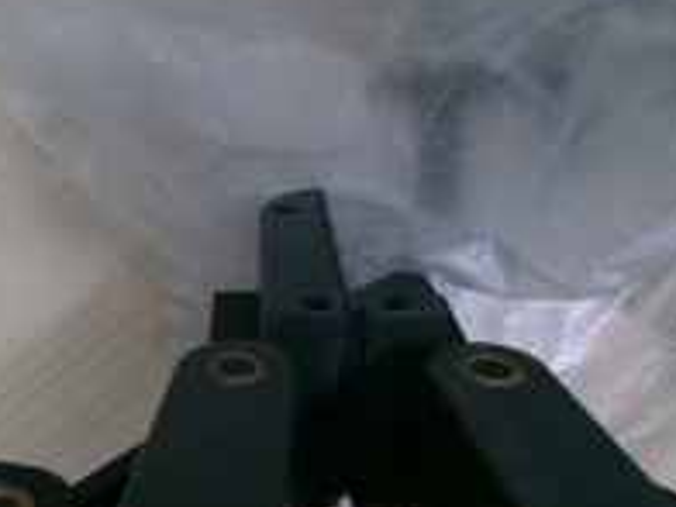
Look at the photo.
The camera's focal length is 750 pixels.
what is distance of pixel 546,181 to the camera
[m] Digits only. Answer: 0.123
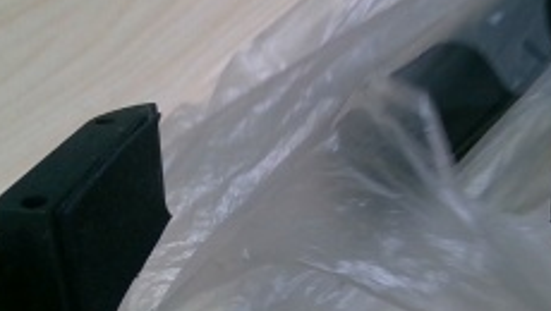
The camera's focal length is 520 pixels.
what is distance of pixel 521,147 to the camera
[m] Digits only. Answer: 0.276
